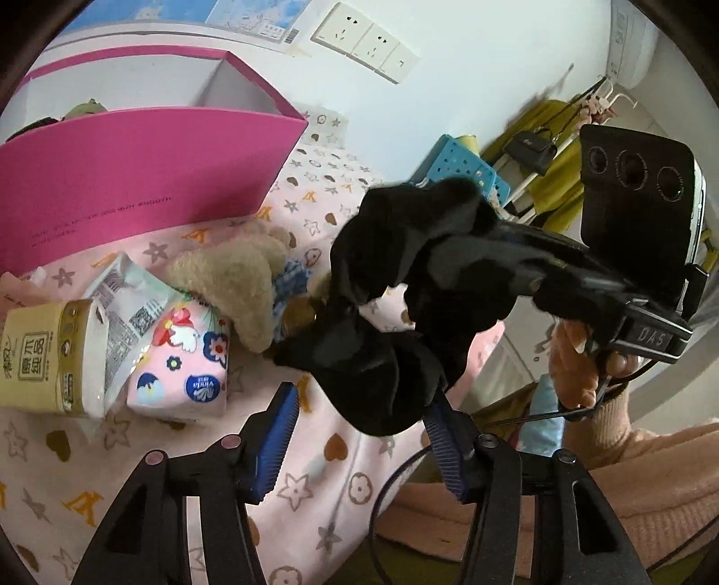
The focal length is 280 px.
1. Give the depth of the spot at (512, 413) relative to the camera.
about 925 mm
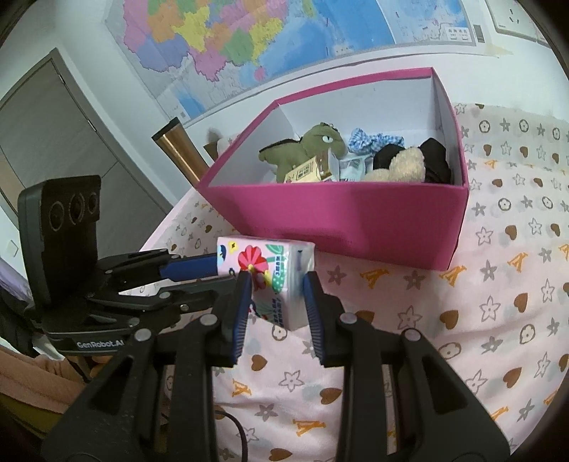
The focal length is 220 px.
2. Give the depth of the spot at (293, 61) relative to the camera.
about 319 mm
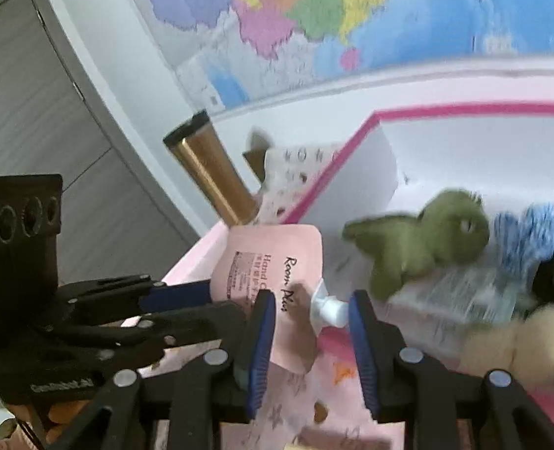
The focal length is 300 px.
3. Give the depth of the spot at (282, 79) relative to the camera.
about 440 mm
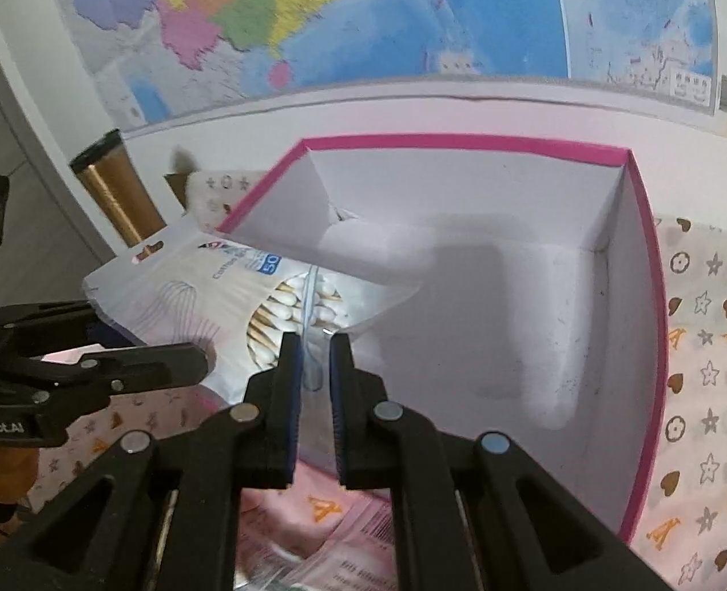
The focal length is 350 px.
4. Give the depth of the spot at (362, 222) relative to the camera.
about 366 mm
